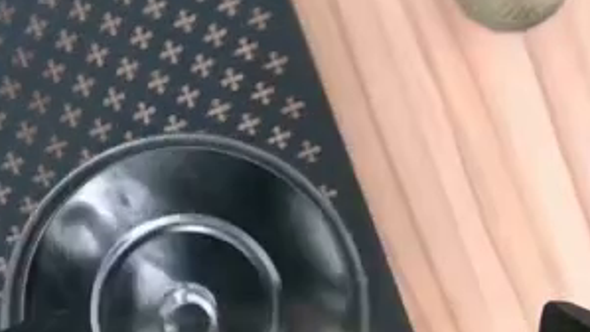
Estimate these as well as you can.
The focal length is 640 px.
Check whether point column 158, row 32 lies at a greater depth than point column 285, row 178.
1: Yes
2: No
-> 1
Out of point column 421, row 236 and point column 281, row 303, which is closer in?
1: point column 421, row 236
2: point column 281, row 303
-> 2
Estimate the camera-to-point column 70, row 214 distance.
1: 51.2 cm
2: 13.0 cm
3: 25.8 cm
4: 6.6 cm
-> 2
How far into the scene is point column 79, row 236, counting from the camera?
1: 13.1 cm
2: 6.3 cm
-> 1
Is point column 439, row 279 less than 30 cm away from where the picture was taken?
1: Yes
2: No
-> 2
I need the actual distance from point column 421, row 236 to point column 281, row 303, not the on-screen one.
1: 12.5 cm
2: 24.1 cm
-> 2
